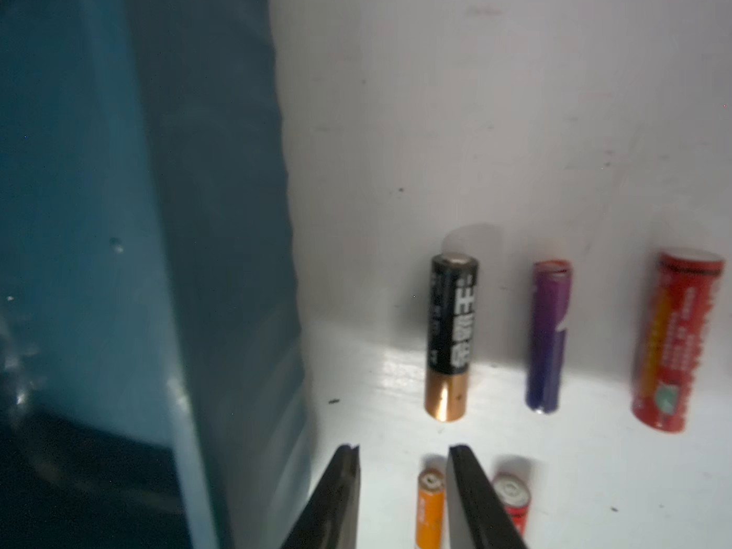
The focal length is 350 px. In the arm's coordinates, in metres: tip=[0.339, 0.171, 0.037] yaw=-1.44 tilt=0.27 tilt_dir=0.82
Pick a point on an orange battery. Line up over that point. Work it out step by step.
Orange battery: at (429, 518)
Spot straight below the gripper: (410, 397)
Offset right in the picture ≈ 0.009 m
Offset up in the picture ≈ -0.040 m
Picture right, in the arm's axes = (cos(yaw), sin(yaw)) = (cos(-1.44), sin(-1.44)) = (0.130, -0.991)
Picture up, in the arm's axes = (-sin(yaw), cos(yaw)) = (0.991, 0.130)
Move = offset right × picture right + offset up × picture up = 0.009 × (0.130, -0.991) + (-0.040) × (0.991, 0.130) = (-0.038, -0.014) m
Goal = tip + move = (0.339, 0.171) + (-0.038, -0.014) = (0.301, 0.157) m
Distance to move = √((-0.038)² + (-0.014)²) = 0.040 m
Lined up before moving (within 0.02 m)? 0.040 ≥ 0.02, so no
